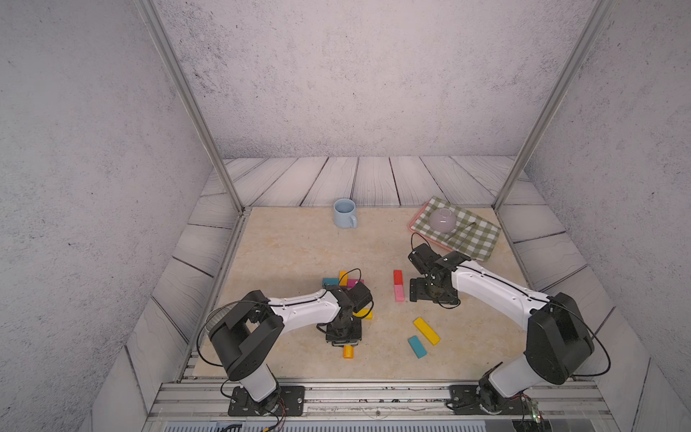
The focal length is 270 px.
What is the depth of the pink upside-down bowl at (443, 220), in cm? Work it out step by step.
Actual size ~ 11.3 cm
Edges: (429, 220), (457, 220)
Apparent size = 457 - 429 = 28 px
Distance = focal length * actual size / apparent size = 270 * 11.3 / 28 = 109.0 cm
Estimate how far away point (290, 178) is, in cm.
115.0
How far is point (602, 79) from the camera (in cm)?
73.8
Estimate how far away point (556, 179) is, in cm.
91.4
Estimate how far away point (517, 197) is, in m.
1.14
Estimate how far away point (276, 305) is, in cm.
50.2
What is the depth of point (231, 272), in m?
1.03
